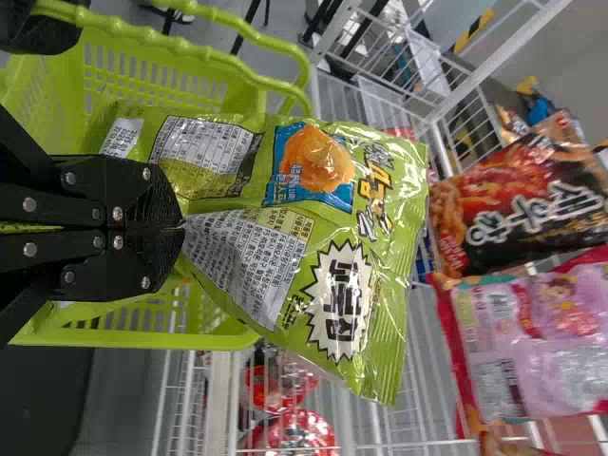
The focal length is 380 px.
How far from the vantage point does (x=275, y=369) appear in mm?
658

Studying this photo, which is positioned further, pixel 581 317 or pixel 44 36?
pixel 581 317

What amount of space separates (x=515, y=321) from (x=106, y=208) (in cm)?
36.3

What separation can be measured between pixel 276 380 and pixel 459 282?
1.271 feet

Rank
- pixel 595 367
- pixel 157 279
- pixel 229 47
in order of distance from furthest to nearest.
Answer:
pixel 229 47 → pixel 595 367 → pixel 157 279

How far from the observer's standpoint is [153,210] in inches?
6.03

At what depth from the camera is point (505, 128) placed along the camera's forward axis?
49.07 inches

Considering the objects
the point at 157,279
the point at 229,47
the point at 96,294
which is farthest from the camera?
the point at 229,47

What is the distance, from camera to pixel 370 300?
0.557 feet

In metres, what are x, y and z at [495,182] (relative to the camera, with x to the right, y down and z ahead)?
(0.224, -0.052, 0.446)

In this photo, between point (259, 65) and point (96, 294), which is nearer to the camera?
point (96, 294)

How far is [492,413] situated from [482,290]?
0.12 meters

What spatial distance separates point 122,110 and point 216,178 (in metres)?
0.08

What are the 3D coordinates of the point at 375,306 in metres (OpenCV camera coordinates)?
(0.032, 0.038, 0.177)

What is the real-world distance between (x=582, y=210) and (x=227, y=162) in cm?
37.9

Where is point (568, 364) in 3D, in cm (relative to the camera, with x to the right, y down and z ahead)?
(22.8, 12.2, 32.5)

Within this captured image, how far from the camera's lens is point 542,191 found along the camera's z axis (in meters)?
0.41

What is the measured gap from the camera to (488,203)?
44.3 cm

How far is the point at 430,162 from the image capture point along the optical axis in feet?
2.05

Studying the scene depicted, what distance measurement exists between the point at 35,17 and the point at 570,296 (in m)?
0.46

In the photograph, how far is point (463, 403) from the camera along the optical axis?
37.1 cm

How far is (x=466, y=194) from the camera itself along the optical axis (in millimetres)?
468

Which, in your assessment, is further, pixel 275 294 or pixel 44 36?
pixel 44 36
